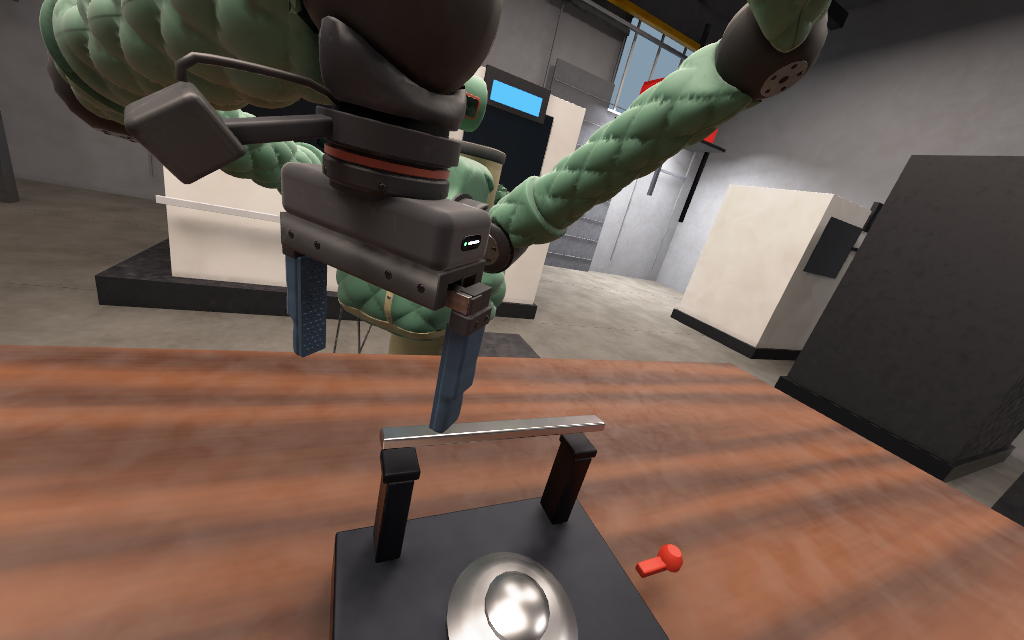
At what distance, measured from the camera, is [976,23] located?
4344mm

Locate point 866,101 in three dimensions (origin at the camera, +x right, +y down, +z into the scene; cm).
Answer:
(515.6, -317.8, 522.0)

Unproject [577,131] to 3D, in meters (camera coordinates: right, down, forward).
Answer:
(0.569, -1.638, 3.119)

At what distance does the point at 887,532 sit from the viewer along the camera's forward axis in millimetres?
500

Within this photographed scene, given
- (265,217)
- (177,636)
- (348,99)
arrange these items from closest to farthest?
1. (348,99)
2. (177,636)
3. (265,217)

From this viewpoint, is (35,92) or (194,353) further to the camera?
(35,92)

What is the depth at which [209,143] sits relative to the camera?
123 mm

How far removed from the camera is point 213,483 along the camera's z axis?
33.3cm

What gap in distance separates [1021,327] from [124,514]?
399.1cm

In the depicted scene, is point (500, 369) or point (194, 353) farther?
point (500, 369)

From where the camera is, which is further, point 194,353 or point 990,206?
point 990,206

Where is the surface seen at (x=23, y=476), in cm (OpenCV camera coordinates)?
(-40.7, 13.1, 29.9)

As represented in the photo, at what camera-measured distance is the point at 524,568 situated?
266 millimetres

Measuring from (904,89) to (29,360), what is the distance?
8.035 metres

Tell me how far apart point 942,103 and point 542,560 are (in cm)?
750.0

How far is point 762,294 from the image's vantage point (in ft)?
13.833

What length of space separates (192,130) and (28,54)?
6.650 m

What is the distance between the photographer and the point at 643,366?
864 mm

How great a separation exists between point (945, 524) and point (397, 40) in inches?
36.33

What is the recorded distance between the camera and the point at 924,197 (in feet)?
8.678

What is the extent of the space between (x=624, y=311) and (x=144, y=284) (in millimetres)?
4681

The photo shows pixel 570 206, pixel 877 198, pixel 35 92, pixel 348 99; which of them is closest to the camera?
pixel 348 99

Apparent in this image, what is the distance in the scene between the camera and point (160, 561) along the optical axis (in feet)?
0.875
